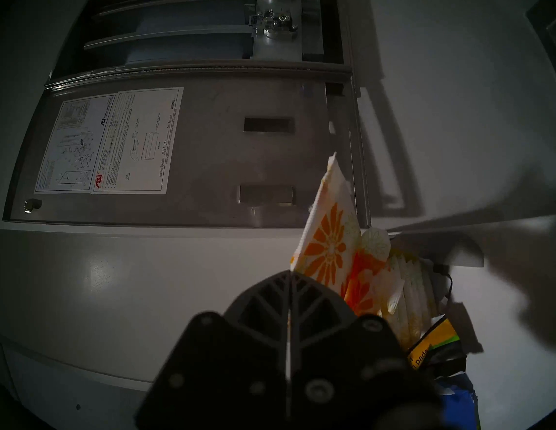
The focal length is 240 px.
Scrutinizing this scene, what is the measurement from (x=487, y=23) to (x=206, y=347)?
0.994m

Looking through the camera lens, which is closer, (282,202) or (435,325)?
(435,325)

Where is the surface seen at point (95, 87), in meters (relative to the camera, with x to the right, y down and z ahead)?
(-0.373, -0.257, 0.415)

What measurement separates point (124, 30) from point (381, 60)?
66.9 cm

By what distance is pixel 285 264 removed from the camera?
0.694 metres

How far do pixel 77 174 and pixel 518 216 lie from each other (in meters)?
0.894

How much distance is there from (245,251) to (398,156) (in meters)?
0.475

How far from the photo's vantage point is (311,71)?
16.58 inches

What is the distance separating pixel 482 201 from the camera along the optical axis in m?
0.437

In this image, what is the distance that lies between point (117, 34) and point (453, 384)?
3.104ft

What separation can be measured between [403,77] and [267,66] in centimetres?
30.2

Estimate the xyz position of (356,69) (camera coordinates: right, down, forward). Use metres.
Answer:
(0.169, -0.315, 0.473)

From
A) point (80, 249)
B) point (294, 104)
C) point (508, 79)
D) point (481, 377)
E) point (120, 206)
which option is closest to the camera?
point (481, 377)

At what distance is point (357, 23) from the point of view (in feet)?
1.601

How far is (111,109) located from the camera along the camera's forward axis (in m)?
0.401

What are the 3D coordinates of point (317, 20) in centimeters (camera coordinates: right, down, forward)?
(8.1, -41.6, 44.6)

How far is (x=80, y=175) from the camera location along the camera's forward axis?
1.205ft

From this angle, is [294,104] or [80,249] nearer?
[294,104]

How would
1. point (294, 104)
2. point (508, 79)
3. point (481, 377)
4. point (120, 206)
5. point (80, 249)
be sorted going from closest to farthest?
point (481, 377), point (120, 206), point (294, 104), point (508, 79), point (80, 249)

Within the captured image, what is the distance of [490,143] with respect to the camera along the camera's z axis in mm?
449

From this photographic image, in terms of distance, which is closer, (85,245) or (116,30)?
(116,30)

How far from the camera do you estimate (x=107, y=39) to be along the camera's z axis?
44.0cm

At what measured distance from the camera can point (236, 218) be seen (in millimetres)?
356
